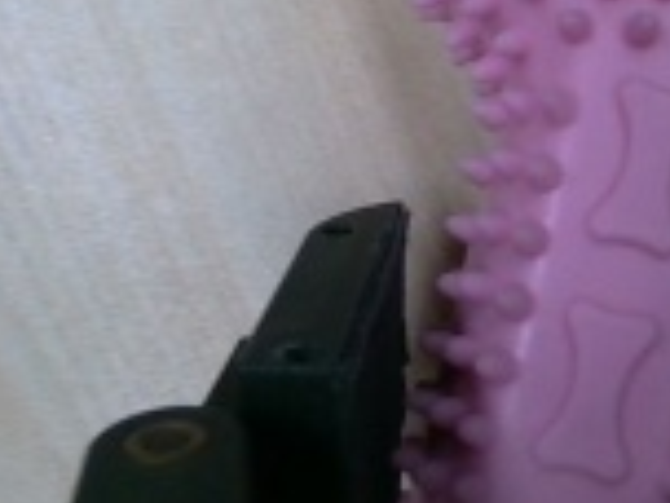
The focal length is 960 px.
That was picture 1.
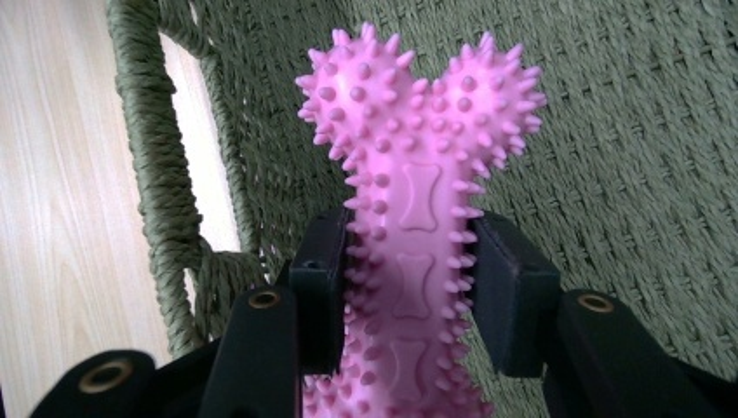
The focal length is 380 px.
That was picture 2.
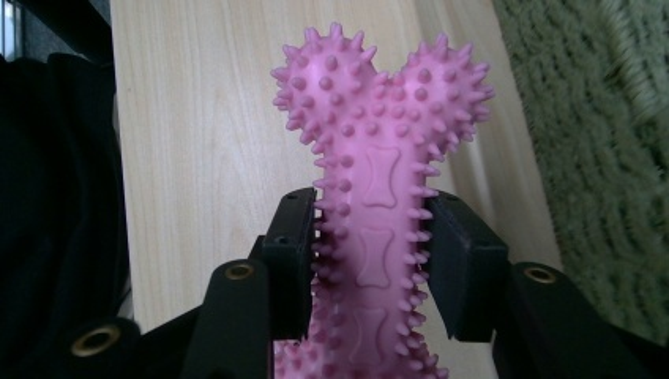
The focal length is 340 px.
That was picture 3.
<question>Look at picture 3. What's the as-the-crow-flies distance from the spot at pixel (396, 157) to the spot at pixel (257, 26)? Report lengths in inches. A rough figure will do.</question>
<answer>~7 inches</answer>
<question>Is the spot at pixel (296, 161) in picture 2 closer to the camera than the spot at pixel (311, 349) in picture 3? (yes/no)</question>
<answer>no</answer>
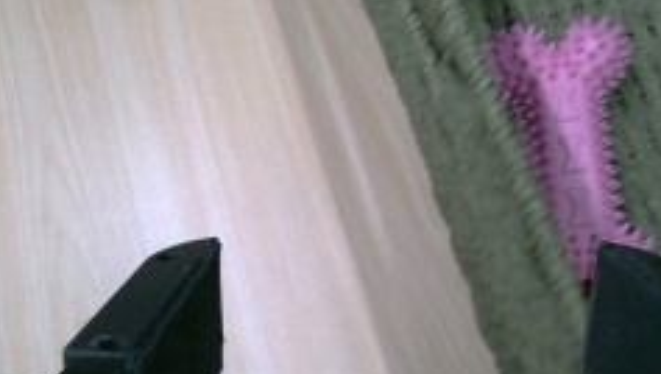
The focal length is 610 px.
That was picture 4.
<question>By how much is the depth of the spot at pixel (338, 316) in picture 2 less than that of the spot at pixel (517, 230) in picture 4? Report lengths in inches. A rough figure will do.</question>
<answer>4 inches</answer>
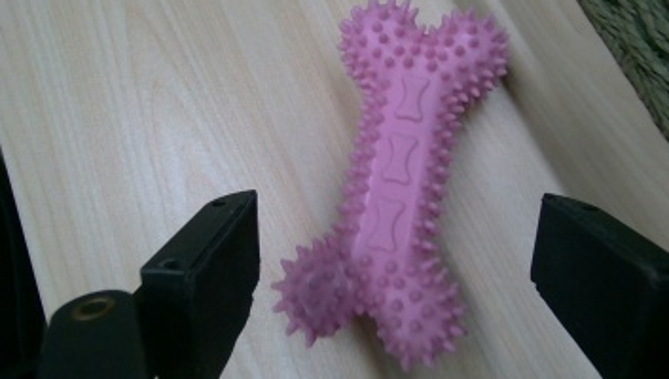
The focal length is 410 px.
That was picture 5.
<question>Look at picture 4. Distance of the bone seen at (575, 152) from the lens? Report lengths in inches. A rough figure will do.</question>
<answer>~9 inches</answer>
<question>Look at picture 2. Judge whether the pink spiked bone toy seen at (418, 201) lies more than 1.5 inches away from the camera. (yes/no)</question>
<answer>yes</answer>
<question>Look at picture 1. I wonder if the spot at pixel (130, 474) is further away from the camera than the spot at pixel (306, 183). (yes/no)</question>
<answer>no</answer>
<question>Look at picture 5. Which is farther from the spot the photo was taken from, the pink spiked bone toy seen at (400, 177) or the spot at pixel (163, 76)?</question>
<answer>the spot at pixel (163, 76)</answer>
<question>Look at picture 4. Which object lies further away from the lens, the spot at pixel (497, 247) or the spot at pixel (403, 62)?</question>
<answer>the spot at pixel (403, 62)</answer>
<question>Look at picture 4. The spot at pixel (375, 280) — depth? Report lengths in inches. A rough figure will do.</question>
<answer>~10 inches</answer>
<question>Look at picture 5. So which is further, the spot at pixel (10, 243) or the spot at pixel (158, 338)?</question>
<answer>the spot at pixel (10, 243)</answer>
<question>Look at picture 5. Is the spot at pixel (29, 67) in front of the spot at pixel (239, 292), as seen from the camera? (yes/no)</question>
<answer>no</answer>
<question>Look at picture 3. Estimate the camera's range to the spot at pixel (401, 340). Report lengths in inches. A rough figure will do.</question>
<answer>~3 inches</answer>
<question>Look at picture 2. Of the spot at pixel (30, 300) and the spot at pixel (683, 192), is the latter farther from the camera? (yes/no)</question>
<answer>no</answer>
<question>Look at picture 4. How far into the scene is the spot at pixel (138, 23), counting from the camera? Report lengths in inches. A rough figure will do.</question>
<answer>~12 inches</answer>
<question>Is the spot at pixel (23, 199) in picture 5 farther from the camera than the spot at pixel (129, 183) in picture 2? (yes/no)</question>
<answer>no</answer>
